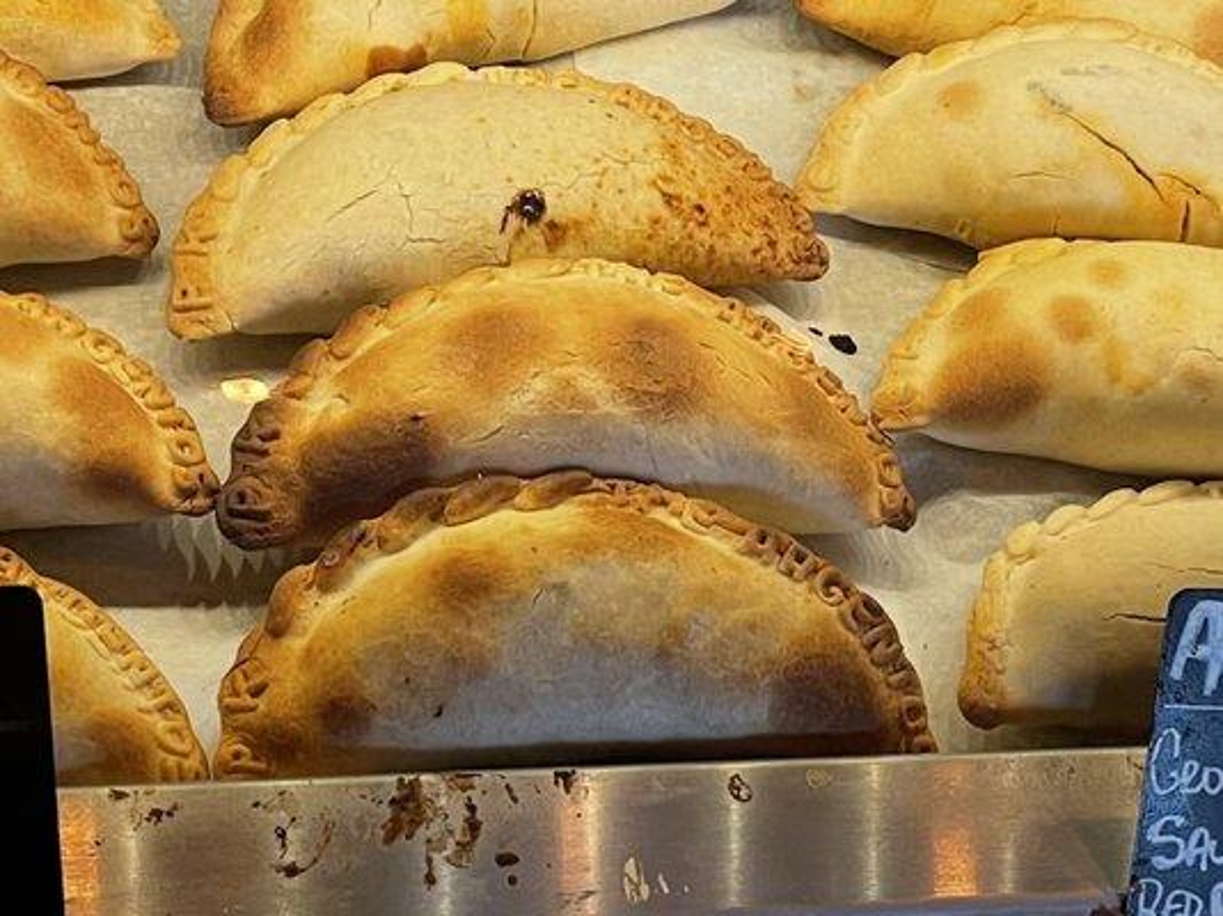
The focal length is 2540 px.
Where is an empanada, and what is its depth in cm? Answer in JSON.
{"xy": [559, 644], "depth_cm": 54.0}
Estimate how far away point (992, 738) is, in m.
0.600
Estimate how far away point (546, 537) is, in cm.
54.6
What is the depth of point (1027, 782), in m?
0.513
